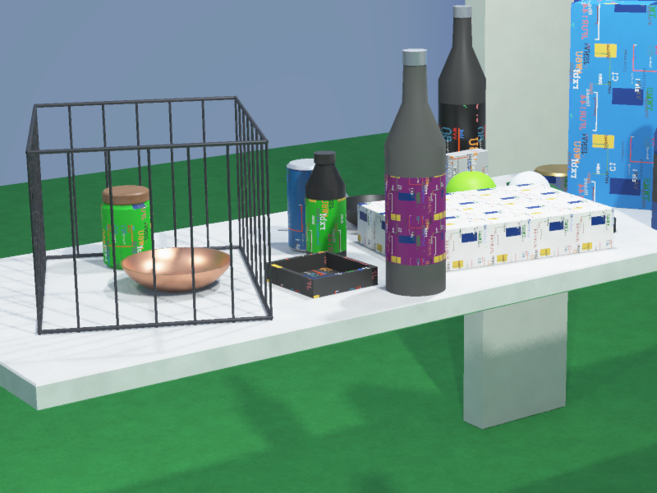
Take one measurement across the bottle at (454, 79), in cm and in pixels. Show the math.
Physical size ≈ 7.4 cm
Edges: (438, 79), (485, 79)
Size in the image = 485 - 438 = 47 px
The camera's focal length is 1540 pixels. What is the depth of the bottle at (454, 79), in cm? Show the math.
Distance = focal length * physical size / size in the image = 1540 * 7.4 / 47 = 242.5 cm
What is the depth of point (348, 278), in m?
1.939
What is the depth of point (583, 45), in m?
2.341
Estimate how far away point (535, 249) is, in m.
2.078
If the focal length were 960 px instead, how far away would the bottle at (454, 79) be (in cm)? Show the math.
Distance = focal length * physical size / size in the image = 960 * 7.4 / 47 = 151.1 cm
